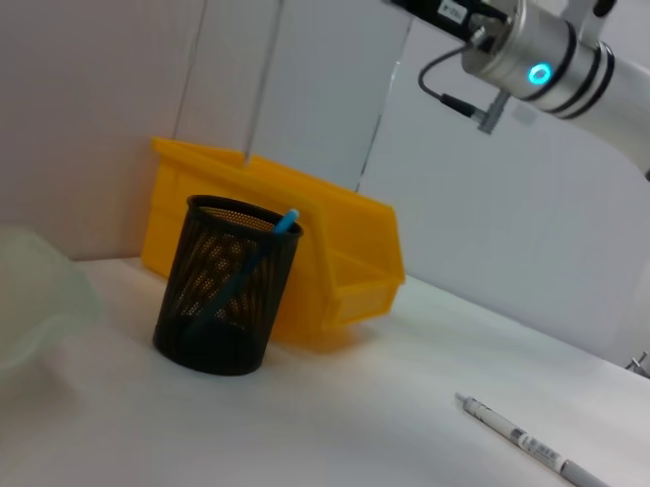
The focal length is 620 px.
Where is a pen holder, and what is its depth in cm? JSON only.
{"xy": [231, 268], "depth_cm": 40.0}
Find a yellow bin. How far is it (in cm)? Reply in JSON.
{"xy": [352, 246], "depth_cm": 59.6}
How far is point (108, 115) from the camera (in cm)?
52.0
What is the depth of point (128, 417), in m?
0.338
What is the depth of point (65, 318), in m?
0.295
